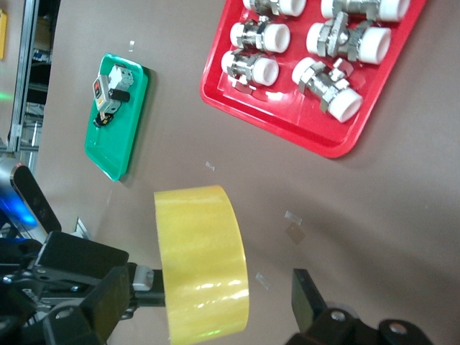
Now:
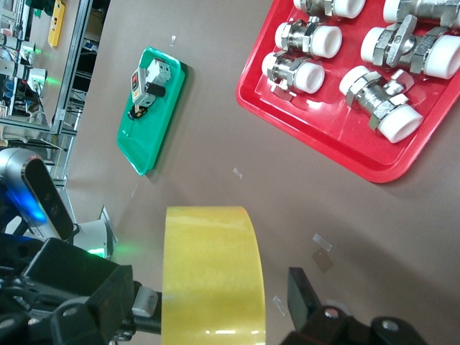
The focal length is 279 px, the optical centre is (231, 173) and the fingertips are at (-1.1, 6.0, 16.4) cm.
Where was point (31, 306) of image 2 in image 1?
[40, 295]
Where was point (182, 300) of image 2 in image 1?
[179, 263]
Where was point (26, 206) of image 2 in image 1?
[15, 211]
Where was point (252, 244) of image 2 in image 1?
[230, 212]
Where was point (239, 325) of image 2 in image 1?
[227, 279]
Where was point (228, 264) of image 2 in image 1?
[214, 228]
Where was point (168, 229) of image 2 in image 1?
[159, 209]
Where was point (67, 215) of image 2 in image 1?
[55, 217]
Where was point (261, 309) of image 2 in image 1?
[242, 263]
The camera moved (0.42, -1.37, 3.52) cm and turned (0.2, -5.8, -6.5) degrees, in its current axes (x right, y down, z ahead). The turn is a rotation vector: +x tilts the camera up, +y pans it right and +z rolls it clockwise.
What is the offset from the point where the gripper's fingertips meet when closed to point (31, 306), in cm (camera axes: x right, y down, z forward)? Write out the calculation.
In image 1: (40, 295)
Lens distortion: small
Without the rotation = (40, 295) rotated by (-0.2, 5.8, 6.5) degrees = (67, 269)
Disparity in y = 269 − 306 = -37 px
Pixels from centre = 269 − 173 = 96 px
Depth = (focal length × move down − pixels from centre × move ahead) / disparity = (279 × (-1.37) − 96 × 3.52) / (-37) = (-382.23 − 337.92) / (-37) = -720.15 / (-37) = 19.5 cm
Right of the camera ≈ -14.1 cm
Down from the camera ≈ 9.4 cm
Offset = (right, down, depth) − fingertips = (-14.1, 9.4, 19.5) − (-1.1, 6.0, 16.4) = (-13.0, 3.4, 3.1) cm
Would closing now pinch that exact spot? no
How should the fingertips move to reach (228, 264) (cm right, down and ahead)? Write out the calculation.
In image 1: (214, 228)
Lens distortion: small
Without the rotation = (214, 228) rotated by (-0.2, 5.8, 6.5) degrees = (236, 228)
Disparity in y = 228 − 264 = -36 px
Pixels from centre = 228 − 173 = 55 px
Depth = (focal length × move down − pixels from centre × move ahead) / disparity = (279 × (-1.37) − 55 × 3.52) / (-36) = (-382.23 − 193.6) / (-36) = -575.83 / (-36) = 16.0 cm
Right of the camera = (x − centre x) × depth / focal length = (228 − 231) × 16.0 / 279 = -0.2 cm
Down from the camera = (y − centre y) × depth / focal length = (264 − 173) × 16.0 / 279 = 5.2 cm
Offset = (right, down, depth) − fingertips = (-0.2, 5.2, 16.0) − (-1.1, 6.0, 16.4) = (0.9, -0.8, -0.4) cm
Would closing now pinch that exact spot? yes
